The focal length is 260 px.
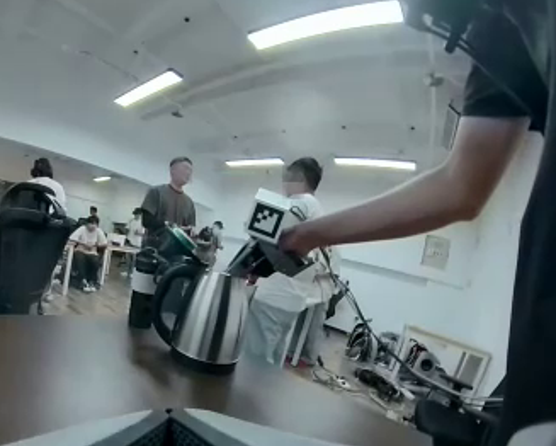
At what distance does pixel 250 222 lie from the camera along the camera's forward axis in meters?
0.476

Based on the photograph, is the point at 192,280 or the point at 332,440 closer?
the point at 332,440

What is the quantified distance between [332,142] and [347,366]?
3.640 metres

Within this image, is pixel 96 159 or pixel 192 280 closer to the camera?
pixel 192 280

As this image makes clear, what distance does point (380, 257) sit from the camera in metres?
4.954

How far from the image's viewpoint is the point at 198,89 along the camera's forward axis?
12.851ft

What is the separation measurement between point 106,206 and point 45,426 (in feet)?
18.393

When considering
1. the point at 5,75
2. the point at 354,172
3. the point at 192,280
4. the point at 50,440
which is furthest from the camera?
the point at 354,172

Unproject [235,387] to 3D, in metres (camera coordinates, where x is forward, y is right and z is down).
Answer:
(0.412, -0.059, 0.299)

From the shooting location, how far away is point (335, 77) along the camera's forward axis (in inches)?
134.22

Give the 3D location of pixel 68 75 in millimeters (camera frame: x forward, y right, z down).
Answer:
(3124, -3020, -2655)

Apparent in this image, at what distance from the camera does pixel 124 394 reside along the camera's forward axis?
0.876 feet

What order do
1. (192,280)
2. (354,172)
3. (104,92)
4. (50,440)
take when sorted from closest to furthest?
1. (50,440)
2. (192,280)
3. (104,92)
4. (354,172)

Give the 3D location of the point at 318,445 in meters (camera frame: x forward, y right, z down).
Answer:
(0.071, 0.020, 0.072)

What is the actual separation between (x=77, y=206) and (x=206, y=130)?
9.990 feet

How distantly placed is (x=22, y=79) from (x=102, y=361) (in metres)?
4.704

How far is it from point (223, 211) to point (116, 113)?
3147mm

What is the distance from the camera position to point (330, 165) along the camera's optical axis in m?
5.687

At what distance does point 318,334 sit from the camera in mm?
2889

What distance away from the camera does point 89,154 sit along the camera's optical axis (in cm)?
373.6

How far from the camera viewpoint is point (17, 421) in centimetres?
12.3

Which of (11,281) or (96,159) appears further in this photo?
(96,159)

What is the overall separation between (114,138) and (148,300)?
189.44 inches
